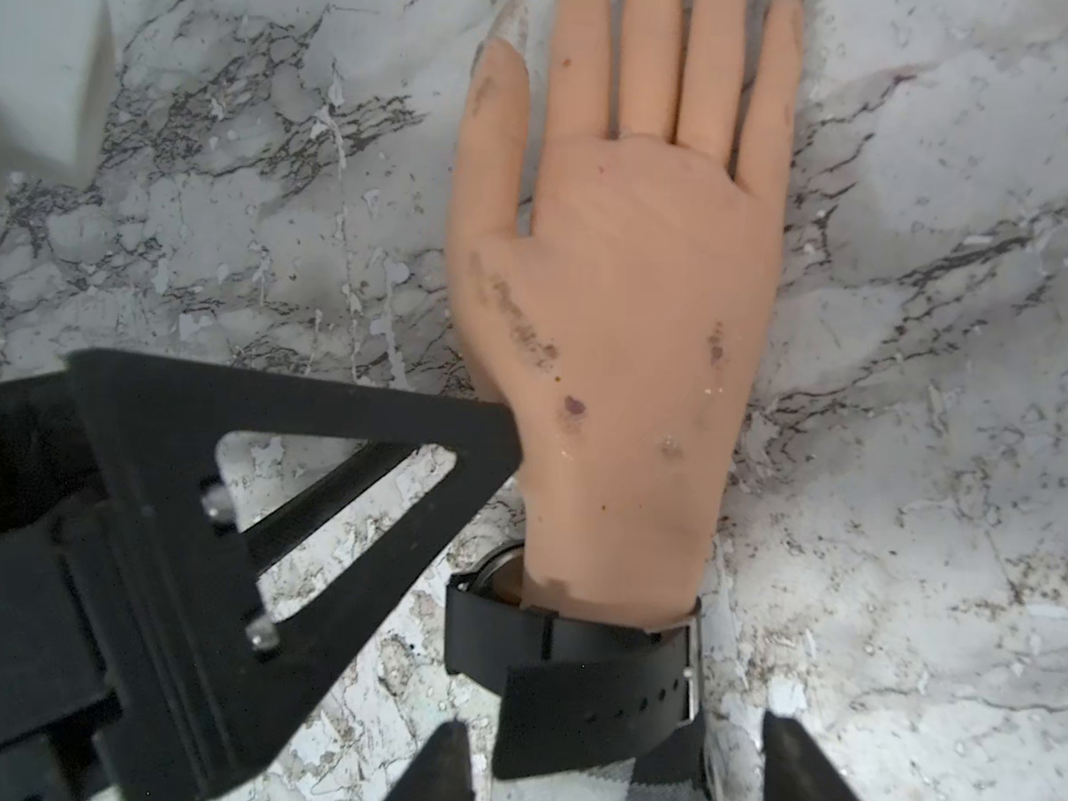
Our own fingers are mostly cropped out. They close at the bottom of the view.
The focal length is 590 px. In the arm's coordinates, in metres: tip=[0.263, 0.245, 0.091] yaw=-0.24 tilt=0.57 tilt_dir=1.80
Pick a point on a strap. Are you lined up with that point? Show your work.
Strap: pixel (594, 683)
Where the gripper would land: (656, 666)
Offset right in the image ≈ -0.012 m
Offset up in the image ≈ -0.001 m
Image right, in the arm's axes = (cos(yaw), sin(yaw)) = (cos(-0.24), sin(-0.24)) = (0.971, -0.238)
Image up, in the arm's axes = (-sin(yaw), cos(yaw)) = (0.238, 0.971)
Move = offset right × image right + offset up × image up = -0.012 × (0.971, -0.238) + (-0.001) × (0.238, 0.971) = (-0.012, 0.002) m
Target = tip + move = (0.263, 0.245) + (-0.012, 0.002) = (0.251, 0.247) m
Length of the move = √((-0.012)² + 0.002²) = 0.012 m
Lined up (within 0.02 m)? 0.012 < 0.02, so yes
